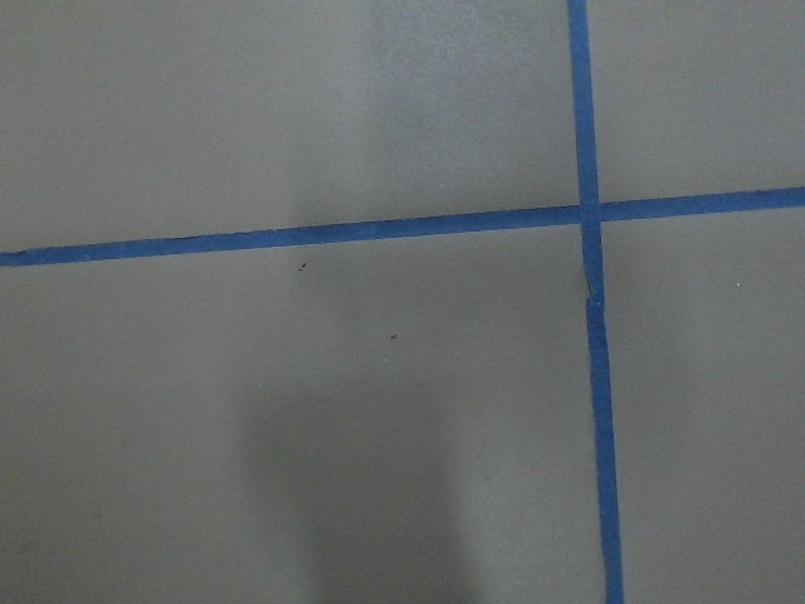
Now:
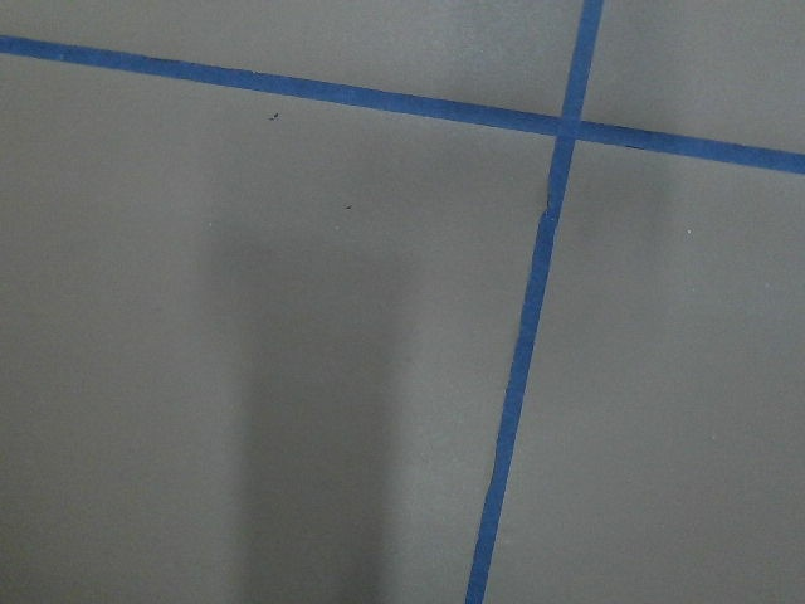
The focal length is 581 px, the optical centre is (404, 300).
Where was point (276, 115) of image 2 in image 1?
[303, 265]
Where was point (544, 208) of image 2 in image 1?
[586, 294]
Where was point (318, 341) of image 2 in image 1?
[392, 479]
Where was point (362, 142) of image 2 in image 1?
[393, 272]
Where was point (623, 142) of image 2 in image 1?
[647, 214]
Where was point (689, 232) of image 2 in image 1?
[738, 285]
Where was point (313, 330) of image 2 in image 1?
[384, 468]
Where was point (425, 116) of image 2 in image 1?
[448, 233]
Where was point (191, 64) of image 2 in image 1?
[213, 236]
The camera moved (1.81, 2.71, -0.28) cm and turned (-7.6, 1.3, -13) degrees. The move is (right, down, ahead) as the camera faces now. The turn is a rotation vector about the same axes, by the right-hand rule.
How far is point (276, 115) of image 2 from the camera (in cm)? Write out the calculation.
Match in image 1: (303, 265)
Lens distortion: small
Without the rotation = (303, 265) rotated by (7.6, -1.3, 13) degrees = (307, 163)
Shift in y = 163 - 115 = 48 px
Pixels from centre = 163 - 300 = -137 px
Depth = (focal length * move down - pixels from centre * move ahead) / shift = (581 * 2.71 - (-137) * (-0.28)) / 48 = (1574.51 - 38.36) / 48 = 1536.15 / 48 = 32.0 cm
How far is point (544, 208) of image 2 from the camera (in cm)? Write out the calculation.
Match in image 1: (586, 294)
Lens distortion: small
Without the rotation = (586, 294) rotated by (7.6, -1.3, 13) degrees = (578, 257)
Shift in y = 257 - 208 = 49 px
Pixels from centre = 257 - 300 = -43 px
Depth = (focal length * move down - pixels from centre * move ahead) / shift = (581 * 2.71 - (-43) * (-0.28)) / 49 = (1574.51 - 12.04) / 49 = 1562.47 / 49 = 31.9 cm
